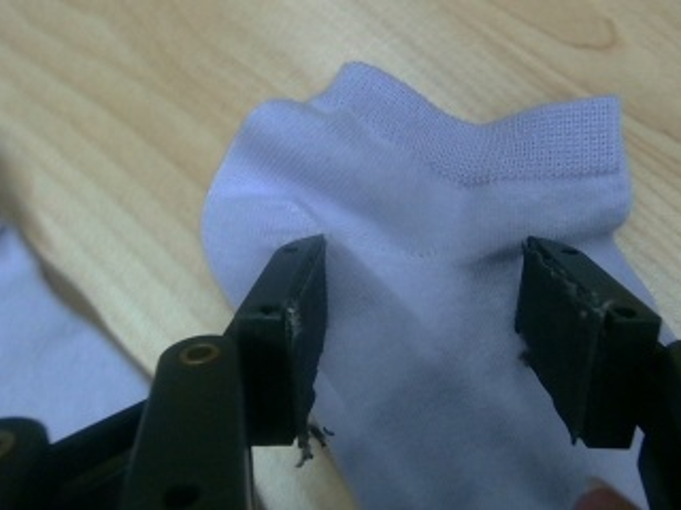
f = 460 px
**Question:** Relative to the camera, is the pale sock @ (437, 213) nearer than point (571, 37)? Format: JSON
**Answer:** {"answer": true}

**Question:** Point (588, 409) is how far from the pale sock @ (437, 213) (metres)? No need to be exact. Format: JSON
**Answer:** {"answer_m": 0.05}

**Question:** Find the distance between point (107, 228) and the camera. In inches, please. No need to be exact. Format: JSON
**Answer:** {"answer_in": 5}

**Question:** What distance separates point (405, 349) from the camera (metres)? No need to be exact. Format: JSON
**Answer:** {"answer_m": 0.09}

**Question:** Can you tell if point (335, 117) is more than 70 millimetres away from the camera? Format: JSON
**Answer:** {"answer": true}

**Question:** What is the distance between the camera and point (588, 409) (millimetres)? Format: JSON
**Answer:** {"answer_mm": 67}

